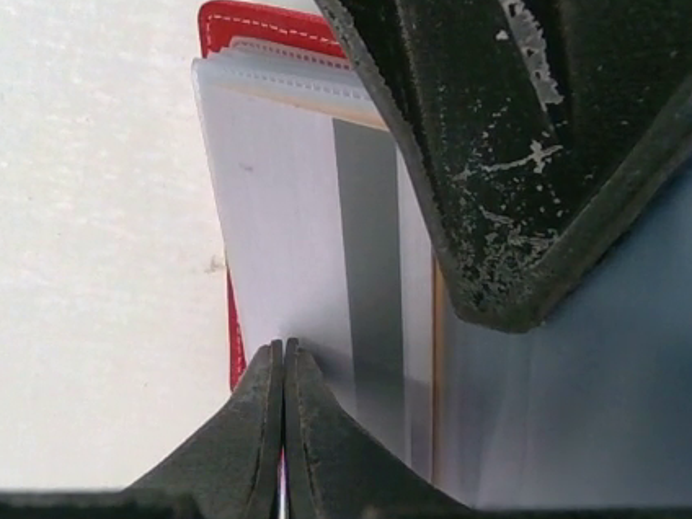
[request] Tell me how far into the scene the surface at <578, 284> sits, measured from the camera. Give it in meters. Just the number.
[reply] 0.09
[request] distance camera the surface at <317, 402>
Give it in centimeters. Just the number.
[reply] 11
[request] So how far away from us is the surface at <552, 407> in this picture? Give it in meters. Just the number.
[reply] 0.10
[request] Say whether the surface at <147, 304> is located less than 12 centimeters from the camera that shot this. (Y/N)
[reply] N
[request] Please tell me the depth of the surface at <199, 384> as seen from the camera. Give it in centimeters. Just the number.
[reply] 19
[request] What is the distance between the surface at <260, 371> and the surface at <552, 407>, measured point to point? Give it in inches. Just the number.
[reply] 2
